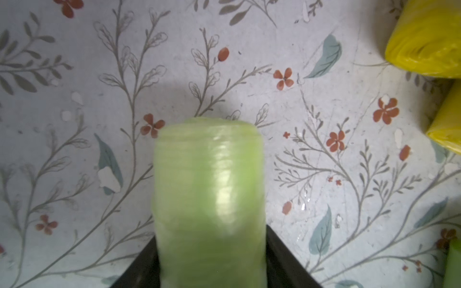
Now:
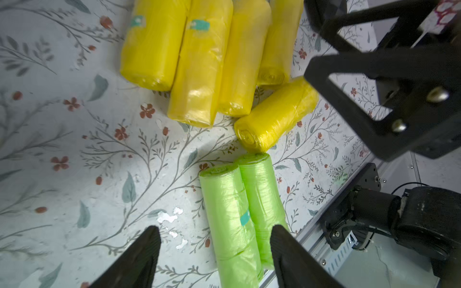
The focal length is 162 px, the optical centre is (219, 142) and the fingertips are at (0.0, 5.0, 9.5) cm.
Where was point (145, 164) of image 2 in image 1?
[356, 202]
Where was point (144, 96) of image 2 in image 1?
[389, 84]
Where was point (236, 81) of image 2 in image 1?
out of view
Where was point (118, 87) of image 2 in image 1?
[354, 61]
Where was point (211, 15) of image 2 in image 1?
out of view
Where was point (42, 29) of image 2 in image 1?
out of view
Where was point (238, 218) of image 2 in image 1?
out of view
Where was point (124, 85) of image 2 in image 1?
[364, 58]
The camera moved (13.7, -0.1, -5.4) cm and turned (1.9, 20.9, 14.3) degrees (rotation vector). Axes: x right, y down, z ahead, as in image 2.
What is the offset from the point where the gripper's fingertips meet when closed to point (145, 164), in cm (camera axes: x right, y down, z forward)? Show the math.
Match in image 1: (356, 202)
Lens distortion: small
Corrected for the turn = (356, 202) rotated by (-1.9, -20.9, -14.3) degrees = (285, 173)
Disparity in x = 285 − 145 = 140 px
Pixels from centre = 285 − 219 = 66 px
Depth = (focal length × move right − pixels from centre × move ahead) / disparity = (162 × 13.7 − 66 × (-5.4)) / 140 = (2219.4 − (-356.4)) / 140 = 2575.8 / 140 = 18.4 cm
Right of the camera ≈ -8.4 cm
Down from the camera ≈ 2.3 cm
Offset = (right, down, depth) − fingertips = (-8.4, 2.3, 18.4) − (0.0, 5.0, 9.5) = (-8.4, -2.7, 8.9) cm
Is that point where the fingertips would close? no
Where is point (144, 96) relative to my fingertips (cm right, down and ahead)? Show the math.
Match in image 1: (389, 84)
Lens distortion: small
Corrected for the turn = (389, 84) rotated by (-1.9, -20.9, -14.3) degrees = (282, 78)
Disparity in x = 282 − 144 = 138 px
Pixels from centre = 282 − 219 = 63 px
Depth = (focal length × move right − pixels from centre × move ahead) / disparity = (162 × 13.7 − 63 × (-5.4)) / 138 = (2219.4 − (-340.2)) / 138 = 2559.6 / 138 = 18.5 cm
Right of the camera ≈ -8.6 cm
Down from the camera ≈ -5.0 cm
Offset = (right, down, depth) − fingertips = (-8.6, -5.0, 18.5) − (0.0, 5.0, 9.5) = (-8.6, -10.0, 9.0) cm
Is that point where the fingertips would close? no
